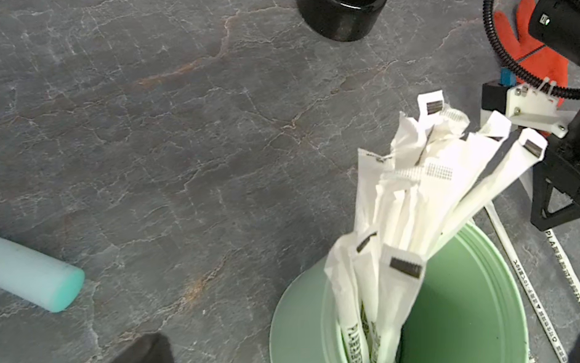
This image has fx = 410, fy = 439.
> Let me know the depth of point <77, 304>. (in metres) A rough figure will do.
0.32 m
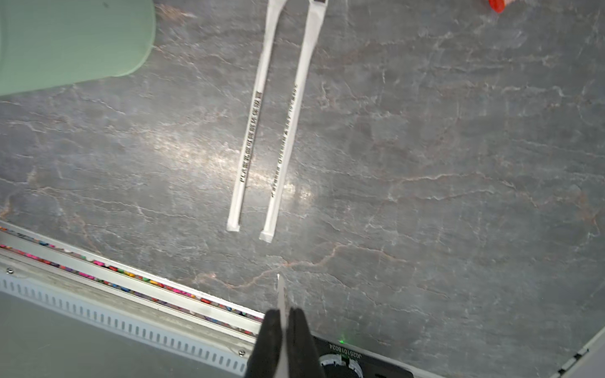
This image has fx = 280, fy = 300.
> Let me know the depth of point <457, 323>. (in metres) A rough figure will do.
0.36 m
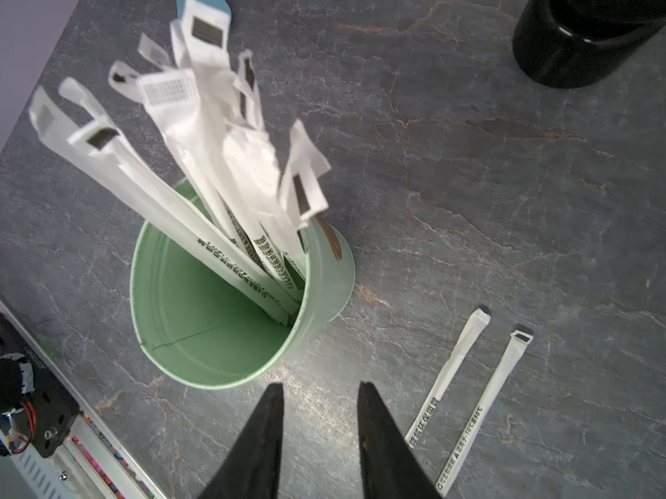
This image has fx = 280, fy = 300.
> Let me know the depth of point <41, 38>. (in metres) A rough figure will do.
0.39 m
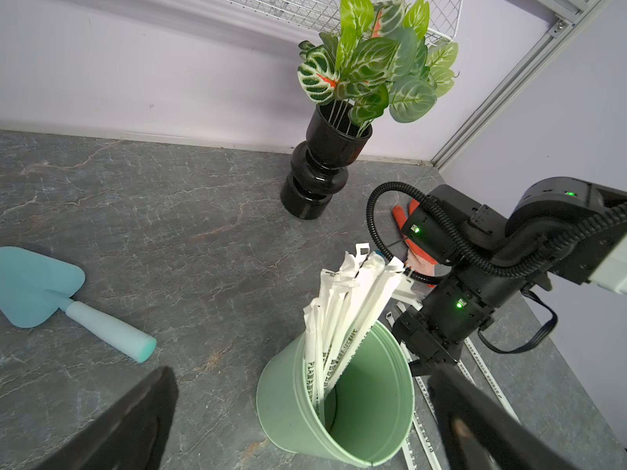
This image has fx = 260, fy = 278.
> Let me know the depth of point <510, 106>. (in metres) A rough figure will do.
0.69 m
